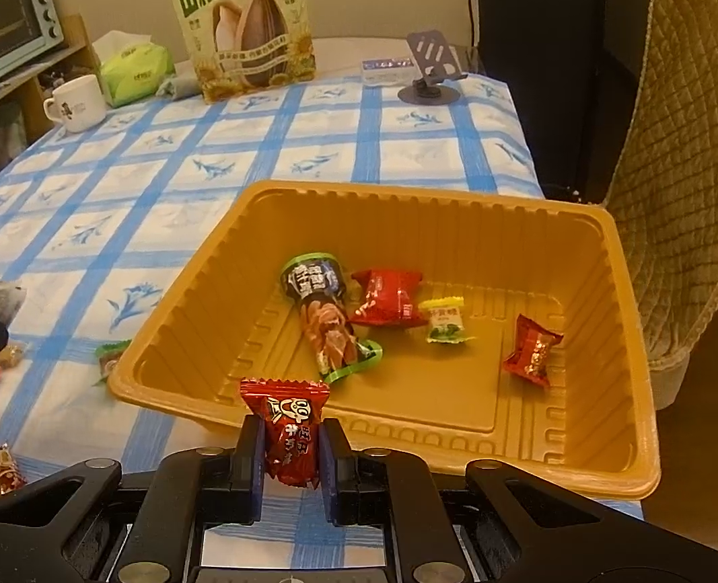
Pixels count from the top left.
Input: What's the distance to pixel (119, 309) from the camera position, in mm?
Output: 383 millimetres
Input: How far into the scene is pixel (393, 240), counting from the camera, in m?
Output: 0.374 metres
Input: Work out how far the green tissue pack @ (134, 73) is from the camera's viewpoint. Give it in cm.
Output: 79.8 centimetres
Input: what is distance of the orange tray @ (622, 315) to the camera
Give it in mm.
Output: 255 millimetres
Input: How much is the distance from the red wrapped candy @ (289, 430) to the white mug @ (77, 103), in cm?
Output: 81.8 centimetres
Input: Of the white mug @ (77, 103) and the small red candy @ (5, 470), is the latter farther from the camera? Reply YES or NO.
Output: NO
